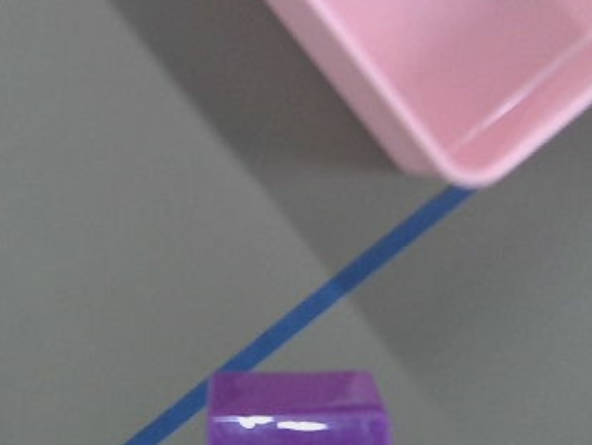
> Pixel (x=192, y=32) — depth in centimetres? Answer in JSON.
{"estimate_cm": 36.2}
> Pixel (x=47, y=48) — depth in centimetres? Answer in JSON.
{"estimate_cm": 36.0}
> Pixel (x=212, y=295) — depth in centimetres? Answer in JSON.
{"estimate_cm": 36.1}
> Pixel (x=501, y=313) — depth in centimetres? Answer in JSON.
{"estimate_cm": 36.5}
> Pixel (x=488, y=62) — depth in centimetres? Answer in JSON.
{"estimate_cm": 36.6}
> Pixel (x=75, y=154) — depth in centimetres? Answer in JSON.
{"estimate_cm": 36.0}
